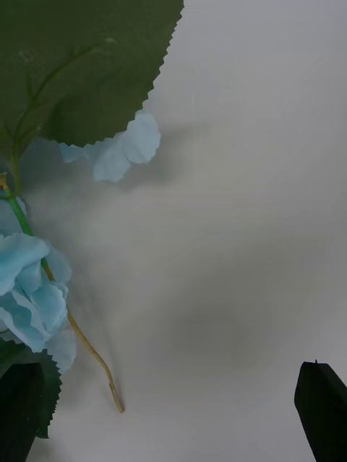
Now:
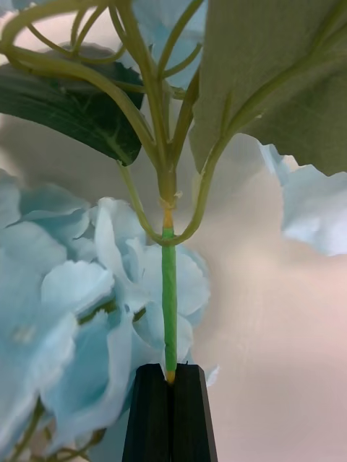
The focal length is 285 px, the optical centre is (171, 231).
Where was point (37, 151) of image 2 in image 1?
out of view
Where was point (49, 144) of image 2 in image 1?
out of view
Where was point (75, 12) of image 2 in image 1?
out of view
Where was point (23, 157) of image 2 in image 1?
out of view
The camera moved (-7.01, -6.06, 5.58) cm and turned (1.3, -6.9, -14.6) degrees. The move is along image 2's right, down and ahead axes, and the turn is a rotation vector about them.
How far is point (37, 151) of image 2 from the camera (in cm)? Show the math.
Same point in image 1: out of view, so can't triangulate
Depth by eye ≈ 14.4 cm
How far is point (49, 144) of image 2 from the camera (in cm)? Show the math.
Same point in image 1: out of view, so can't triangulate
Depth by eye ≈ 14.4 cm
